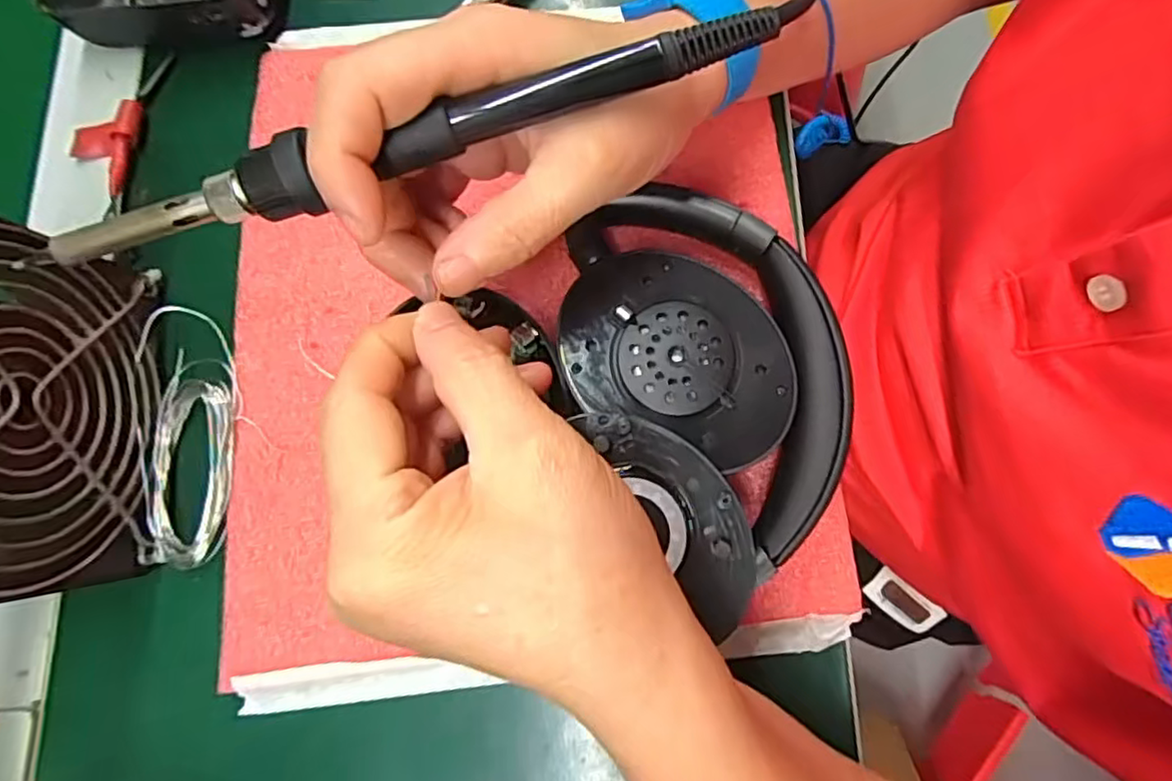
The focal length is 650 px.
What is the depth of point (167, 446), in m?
0.25
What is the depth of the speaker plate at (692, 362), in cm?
23.5
